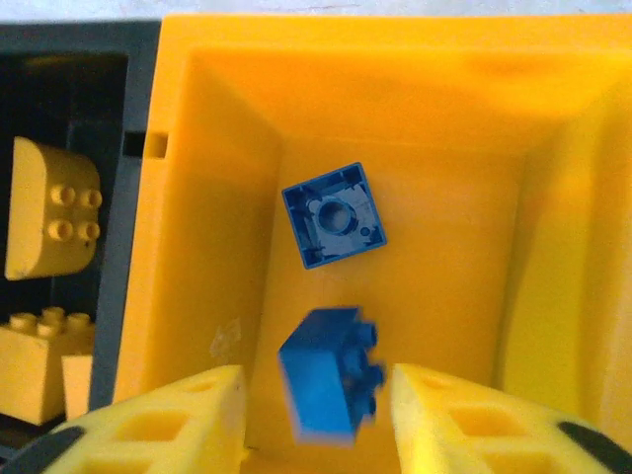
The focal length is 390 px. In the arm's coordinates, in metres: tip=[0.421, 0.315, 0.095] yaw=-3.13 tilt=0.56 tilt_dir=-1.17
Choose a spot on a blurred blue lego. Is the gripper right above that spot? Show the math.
Blurred blue lego: pixel (331, 386)
Spot straight below the gripper: (335, 360)
Gap right in the image ≈ -0.001 m
Gap up in the image ≈ -0.008 m
Image right, in the arm's axes = (cos(yaw), sin(yaw)) = (cos(-3.13), sin(-3.13)) = (-1.000, -0.012)
Image up, in the arm's axes = (-sin(yaw), cos(yaw)) = (0.012, -1.000)
Move = gap right × image right + gap up × image up = -0.001 × (-1.000, -0.012) + (-0.008) × (0.012, -1.000) = (0.001, 0.008) m
New position = tip + move = (0.421, 0.315) + (0.001, 0.008) = (0.422, 0.323) m
Distance to move = √(0.001² + 0.008²) = 0.008 m
Lined up (within 0.02 m)? 0.008 < 0.02, so yes
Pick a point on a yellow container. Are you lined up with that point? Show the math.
Yellow container: pixel (208, 197)
Spot straight below the gripper: (335, 360)
Gap right in the image ≈ -0.035 m
Gap up in the image ≈ 0.049 m
Image right, in the arm's axes = (cos(yaw), sin(yaw)) = (cos(-3.13), sin(-3.13)) = (-1.000, -0.012)
Image up, in the arm's axes = (-sin(yaw), cos(yaw)) = (0.012, -1.000)
Move = gap right × image right + gap up × image up = -0.035 × (-1.000, -0.012) + 0.049 × (0.012, -1.000) = (0.036, -0.049) m
New position = tip + move = (0.421, 0.315) + (0.036, -0.049) = (0.457, 0.266) m
Distance to move = √(0.036² + (-0.049)²) = 0.061 m
Lined up (within 0.02 m)? 0.061 ≥ 0.02, so no
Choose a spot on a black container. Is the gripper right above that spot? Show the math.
Black container: pixel (69, 59)
Spot straight below the gripper: (335, 360)
Gap right in the image ≈ -0.076 m
Gap up in the image ≈ 0.092 m
Image right, in the arm's axes = (cos(yaw), sin(yaw)) = (cos(-3.13), sin(-3.13)) = (-1.000, -0.012)
Image up, in the arm's axes = (-sin(yaw), cos(yaw)) = (0.012, -1.000)
Move = gap right × image right + gap up × image up = -0.076 × (-1.000, -0.012) + 0.092 × (0.012, -1.000) = (0.077, -0.091) m
New position = tip + move = (0.421, 0.315) + (0.077, -0.091) = (0.498, 0.224) m
Distance to move = √(0.077² + (-0.091)²) = 0.119 m
Lined up (within 0.02 m)? 0.119 ≥ 0.02, so no
